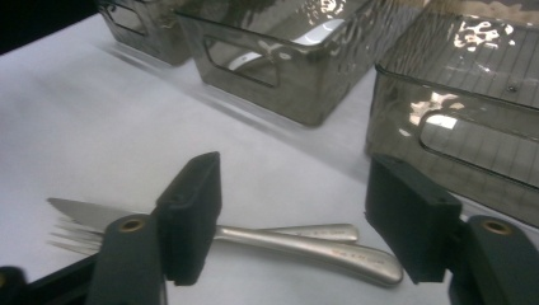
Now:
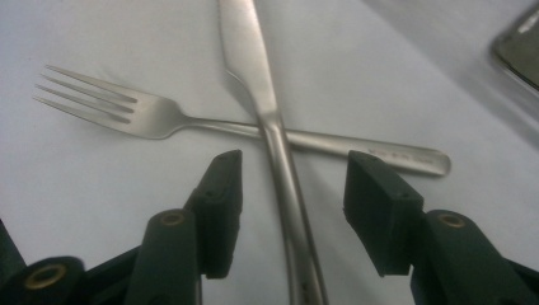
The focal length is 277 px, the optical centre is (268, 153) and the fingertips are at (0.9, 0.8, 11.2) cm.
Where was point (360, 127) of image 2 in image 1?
[290, 219]
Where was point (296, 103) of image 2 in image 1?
[241, 211]
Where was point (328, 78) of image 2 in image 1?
[263, 190]
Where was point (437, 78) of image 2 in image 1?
[336, 175]
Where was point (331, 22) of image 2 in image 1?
[260, 156]
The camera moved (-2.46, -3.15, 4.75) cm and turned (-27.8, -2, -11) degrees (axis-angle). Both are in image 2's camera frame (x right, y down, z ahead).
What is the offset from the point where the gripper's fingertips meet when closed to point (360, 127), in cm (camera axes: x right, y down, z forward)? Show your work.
Match in image 1: (290, 219)
Lens distortion: small
Without the rotation = (290, 219) rotated by (27.8, 2, 11) degrees = (300, 87)
Shift in x = 300 - 360 = -60 px
Pixels from centre = 300 - 268 = 32 px
Depth = (focal length × move right - pixels from centre × move ahead) / shift = (277 × (-2.46) - 32 × 4.75) / (-60) = (-681.42 - 152) / (-60) = -833.42 / (-60) = 13.9 cm
Right of the camera = (x - centre x) × depth / focal length = (360 - 268) × 13.9 / 277 = 4.6 cm
Down from the camera = (y - centre y) × depth / focal length = (127 - 153) × 13.9 / 277 = -1.3 cm
From the fingertips = (right, down, depth) - fingertips = (4.6, -1.3, 13.9) - (0.9, 0.8, 11.2) = (3.7, -2.1, 2.7) cm
Between the fingers? no
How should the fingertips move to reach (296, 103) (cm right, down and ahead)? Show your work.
Match in image 1: (241, 211)
Lens distortion: small
Without the rotation = (241, 211) rotated by (27.8, 2, 11) degrees = (253, 69)
Shift in x = 253 - 296 = -43 px
Pixels from centre = 253 - 268 = -15 px
Depth = (focal length × move right - pixels from centre × move ahead) / shift = (277 × (-2.46) - (-15) × 4.75) / (-43) = (-681.42 - (-71.25)) / (-43) = -610.17 / (-43) = 14.2 cm
Right of the camera = (x - centre x) × depth / focal length = (296 - 268) × 14.2 / 277 = 1.4 cm
Down from the camera = (y - centre y) × depth / focal length = (103 - 153) × 14.2 / 277 = -2.6 cm
From the fingertips = (right, down, depth) - fingertips = (1.4, -2.6, 14.2) - (0.9, 0.8, 11.2) = (0.5, -3.4, 3.0) cm
Between the fingers? no
